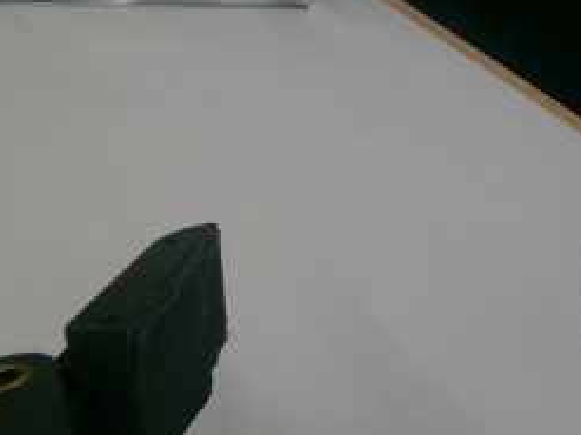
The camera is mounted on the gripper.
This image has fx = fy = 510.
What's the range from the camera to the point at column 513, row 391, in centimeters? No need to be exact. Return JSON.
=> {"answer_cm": 19}
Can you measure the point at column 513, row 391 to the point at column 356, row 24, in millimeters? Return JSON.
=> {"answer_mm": 344}
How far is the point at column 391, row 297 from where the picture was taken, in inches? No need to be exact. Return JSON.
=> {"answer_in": 8}
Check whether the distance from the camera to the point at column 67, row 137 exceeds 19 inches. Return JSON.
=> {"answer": false}
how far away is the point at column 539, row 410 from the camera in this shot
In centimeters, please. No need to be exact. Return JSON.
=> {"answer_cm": 18}
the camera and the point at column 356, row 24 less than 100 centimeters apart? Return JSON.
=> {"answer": true}
